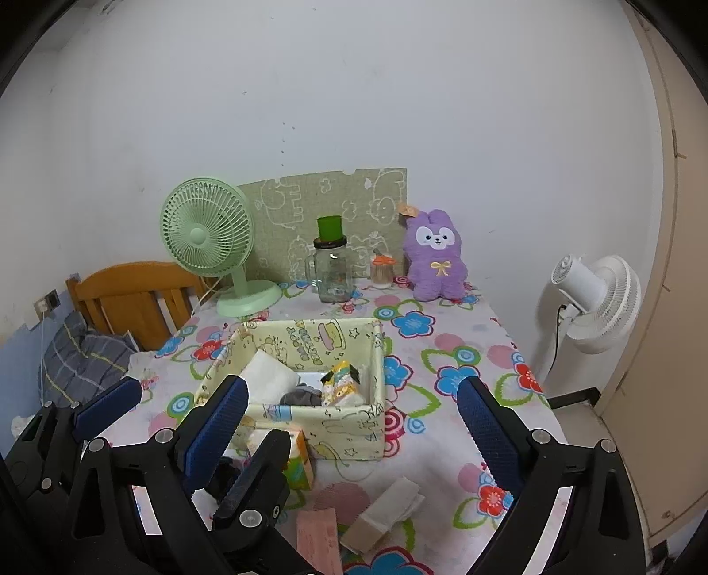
Kindly provide the distance between the folded white cloth at pixel (x=385, y=509) and the yellow cartoon-print fabric box at pixel (x=310, y=425). In cm, please. Digits only. -> 11.3
Tell me the distance between the camera and the yellow cartoon-print fabric box at pixel (x=310, y=425). In cm, please. Digits only. -> 23.8
Tell me how far it is between the surface at (x=400, y=262) and the surface at (x=351, y=475). In cm, please. Digits only. -> 55.8
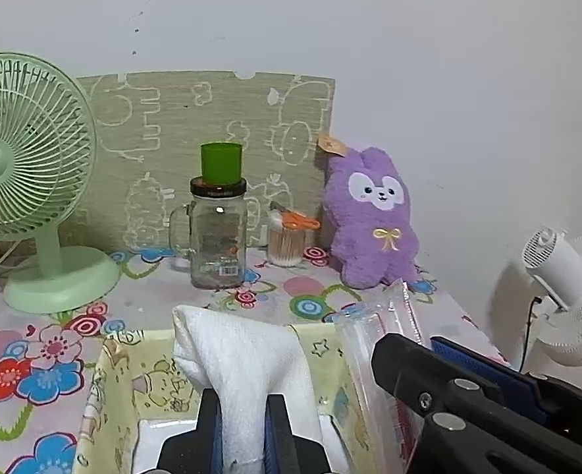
Kindly provide the distance between the yellow fabric bin at pixel (x=116, y=411) and the surface at (x=69, y=6). In cm, please. Digits only. -> 56.3
Tell me the distance between the camera and the surface at (x=75, y=129). In cm, please. Digits only. -> 36.5
Tell me how far it is between the surface at (x=213, y=166) and the surface at (x=75, y=129). In cm, please. Digits only. -> 17.6
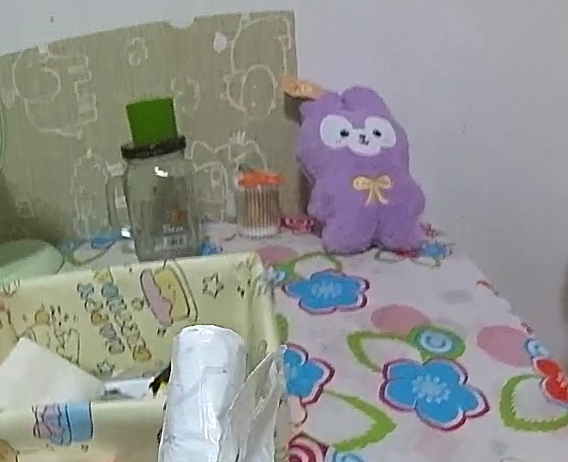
Kindly provide the distance between the surface at (x=33, y=269) and the surface at (x=340, y=359). In cm, please. Digits only. -> 39.6
Tell me the distance between the camera and the surface at (x=346, y=187). In cm, please. Digits only. -> 59.7
Tell me how far it is between the surface at (x=201, y=66) and the surface at (x=102, y=198). In cm, please. Digits only. -> 22.8
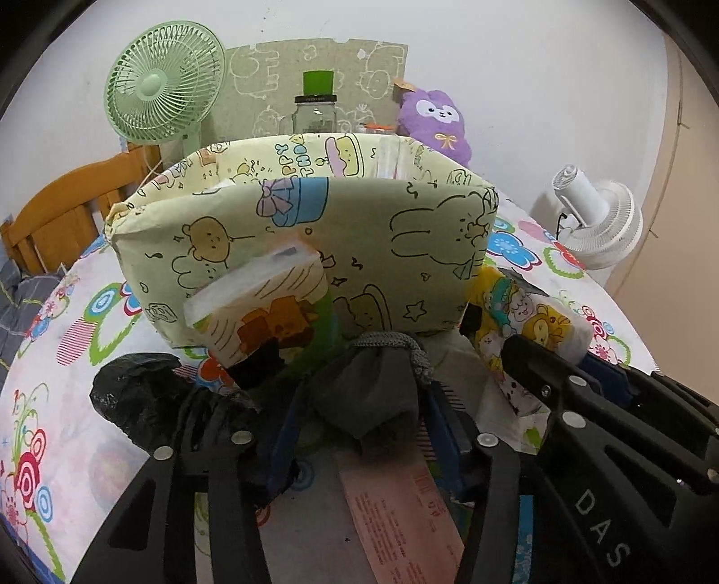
Kindly provide the distance between the grey drawstring pouch at pixel (x=378, y=382) and the surface at (x=284, y=305). In cm, please. Digits only. -> 4.5
Tell me the distance between the camera and the yellow-green box at pixel (x=315, y=234). In cm, please. Digits only. -> 11.3
Tell me how far it is between the tissue pack at pixel (x=256, y=301) and the yellow-green box at pixel (x=315, y=234). In cm, please. Digits only. -> 4.1
